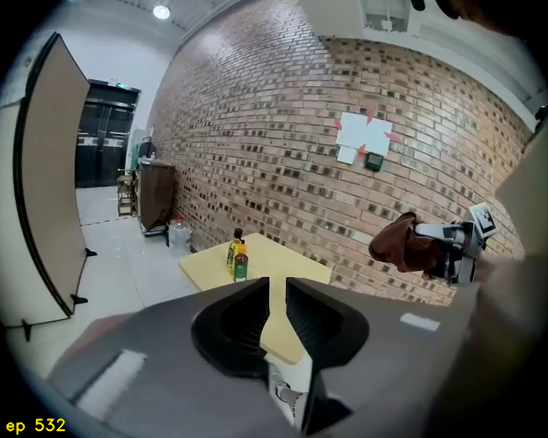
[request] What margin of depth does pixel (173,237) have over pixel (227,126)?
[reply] Around 311 mm
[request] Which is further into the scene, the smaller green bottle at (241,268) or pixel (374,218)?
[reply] Pixel (374,218)
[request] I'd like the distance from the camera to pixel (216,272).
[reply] Around 528 mm
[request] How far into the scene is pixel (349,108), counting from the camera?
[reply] Around 578 mm
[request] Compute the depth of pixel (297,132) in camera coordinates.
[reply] Around 759 mm
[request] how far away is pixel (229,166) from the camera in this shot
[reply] Around 1077 mm
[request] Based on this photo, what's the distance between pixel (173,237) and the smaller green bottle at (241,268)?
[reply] Around 1352 mm
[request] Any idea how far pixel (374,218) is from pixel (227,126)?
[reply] Around 1355 mm
